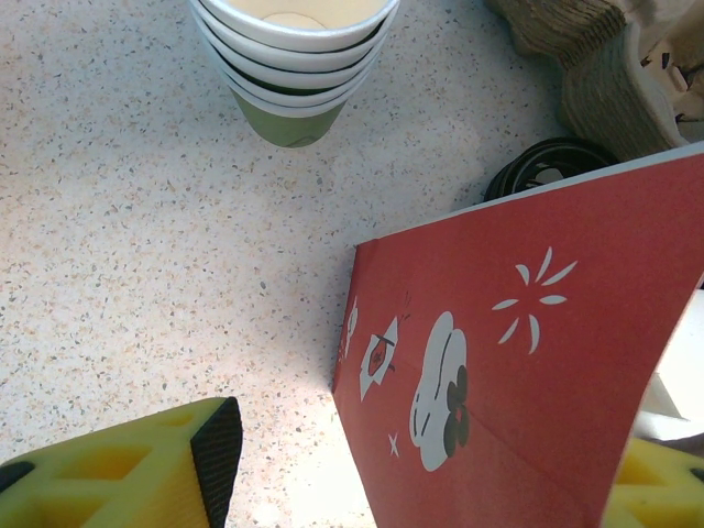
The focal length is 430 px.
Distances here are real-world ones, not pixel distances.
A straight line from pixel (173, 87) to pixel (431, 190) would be 7.9 in long.
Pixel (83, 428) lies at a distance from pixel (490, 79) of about 15.3 in.
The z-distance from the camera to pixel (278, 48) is 6.0 in.
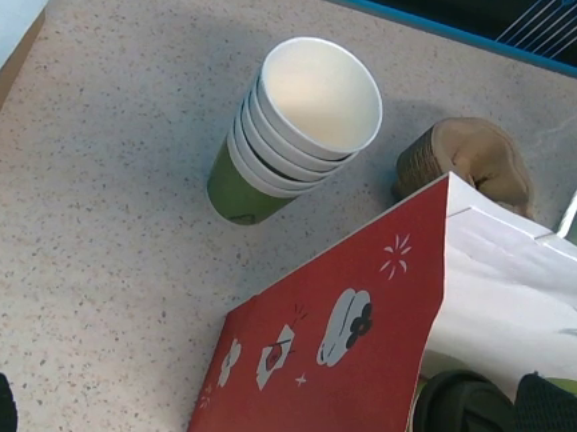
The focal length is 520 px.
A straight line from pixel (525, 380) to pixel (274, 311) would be 9.7 in long.
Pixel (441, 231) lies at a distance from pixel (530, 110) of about 24.3 in.
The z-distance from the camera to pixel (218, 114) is 20.1 in.
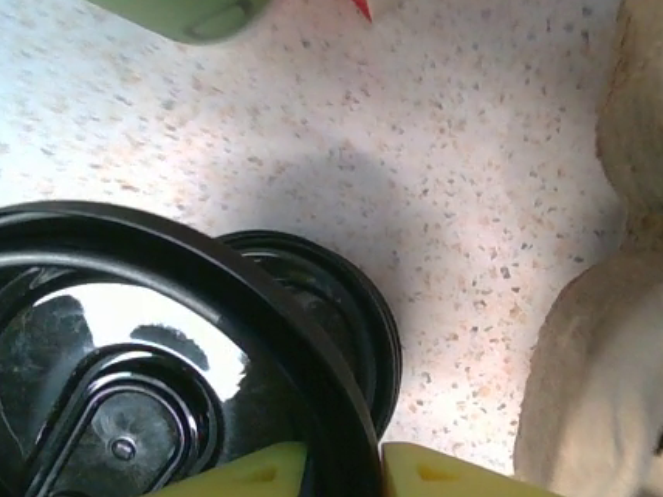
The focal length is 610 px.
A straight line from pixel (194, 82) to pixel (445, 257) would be 5.0 in long.
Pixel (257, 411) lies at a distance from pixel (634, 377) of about 3.2 in.
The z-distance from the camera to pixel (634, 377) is 5.0 in.
